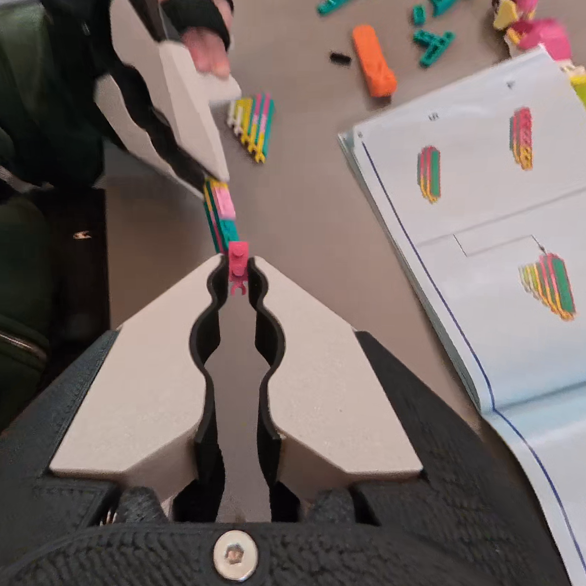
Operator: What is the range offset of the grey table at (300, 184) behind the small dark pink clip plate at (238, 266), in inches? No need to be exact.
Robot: 5 inches
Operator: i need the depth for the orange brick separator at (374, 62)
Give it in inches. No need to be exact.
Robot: 11 inches
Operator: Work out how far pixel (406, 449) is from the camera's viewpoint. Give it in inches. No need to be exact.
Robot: 3 inches
